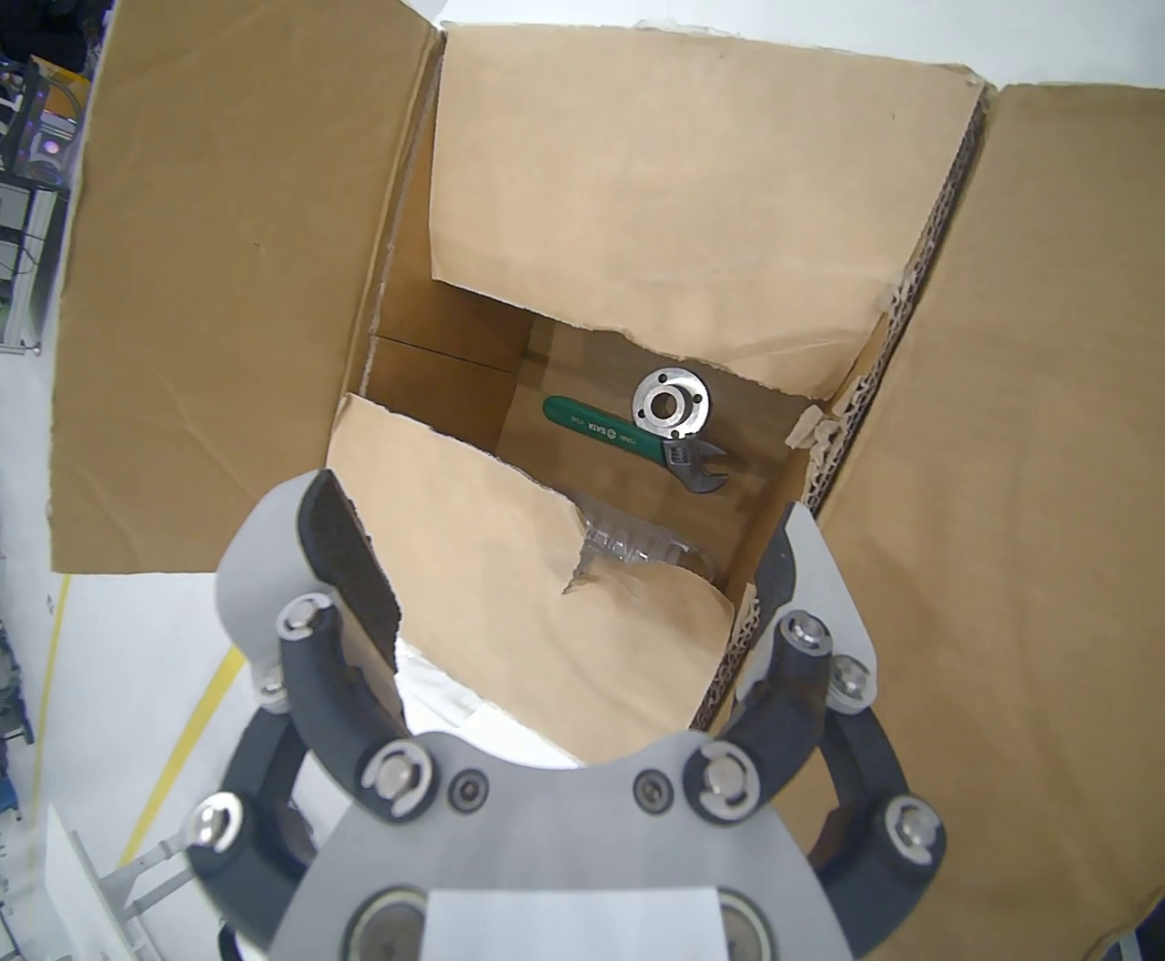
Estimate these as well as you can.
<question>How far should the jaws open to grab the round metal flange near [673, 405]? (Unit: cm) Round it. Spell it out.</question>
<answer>six centimetres</answer>
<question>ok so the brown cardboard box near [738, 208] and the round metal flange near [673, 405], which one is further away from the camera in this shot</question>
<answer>the round metal flange</answer>
